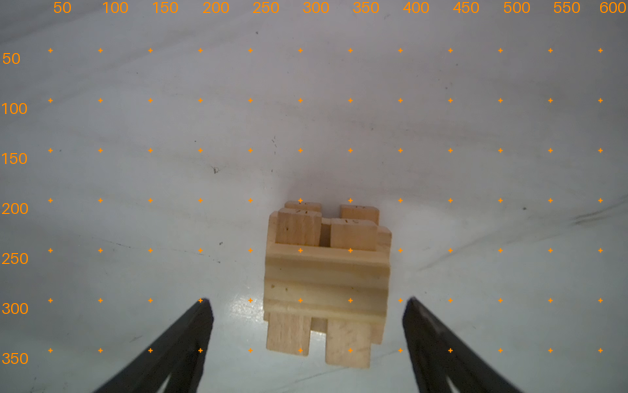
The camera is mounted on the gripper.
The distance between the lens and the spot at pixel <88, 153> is 174 mm.
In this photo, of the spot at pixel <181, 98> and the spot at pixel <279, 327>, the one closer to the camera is the spot at pixel <279, 327>.
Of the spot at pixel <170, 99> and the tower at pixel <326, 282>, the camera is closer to the tower at pixel <326, 282>.
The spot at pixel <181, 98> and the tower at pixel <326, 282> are 159 mm apart.
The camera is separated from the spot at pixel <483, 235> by 152 mm.
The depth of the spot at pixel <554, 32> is 141 mm.
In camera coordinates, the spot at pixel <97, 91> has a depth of 170 mm.
